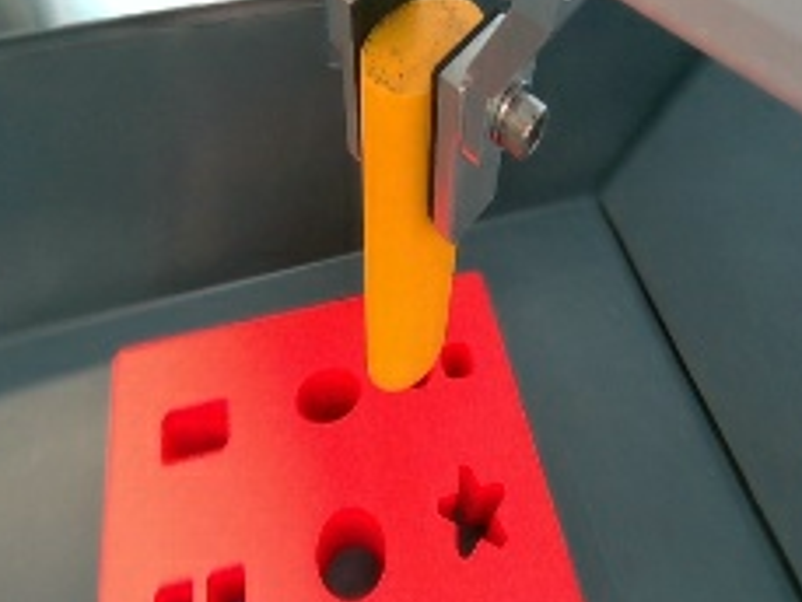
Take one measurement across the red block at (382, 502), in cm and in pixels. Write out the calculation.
Actual size ≈ 23.1 cm
Endpoints: (106, 502), (551, 502)
Apparent size = 551 − 106 = 445 px
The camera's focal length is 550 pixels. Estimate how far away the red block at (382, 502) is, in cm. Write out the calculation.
Depth = focal length × actual size ÷ apparent size = 550 × 23.1 ÷ 445 = 28.6 cm
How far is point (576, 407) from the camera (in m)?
0.37
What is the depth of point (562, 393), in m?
0.37
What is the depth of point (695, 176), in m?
0.40
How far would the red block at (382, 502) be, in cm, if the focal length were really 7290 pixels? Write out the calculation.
Depth = focal length × actual size ÷ apparent size = 7290 × 23.1 ÷ 445 = 378.4 cm
